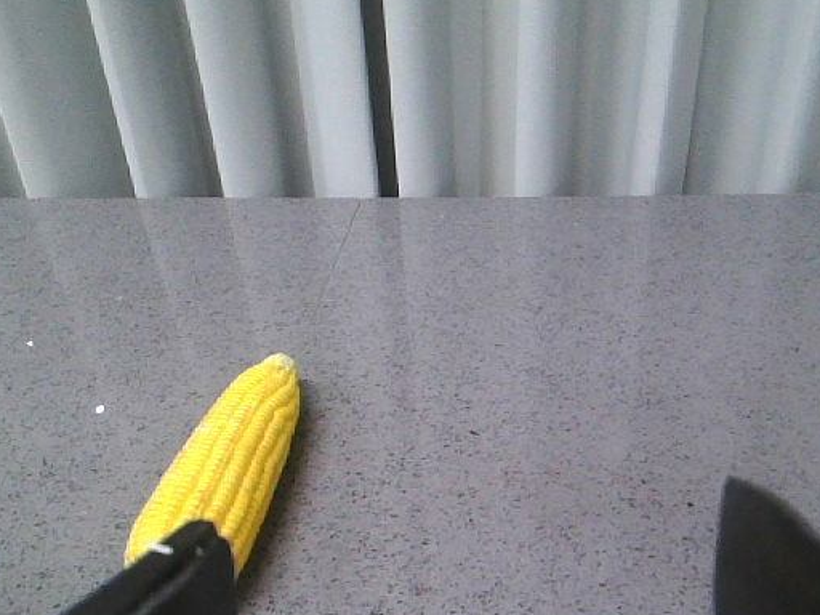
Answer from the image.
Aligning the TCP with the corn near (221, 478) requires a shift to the left.
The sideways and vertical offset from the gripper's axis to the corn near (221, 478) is 11.6 cm to the left and 11.0 cm down.
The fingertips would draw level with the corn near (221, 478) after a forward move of 22.2 cm.
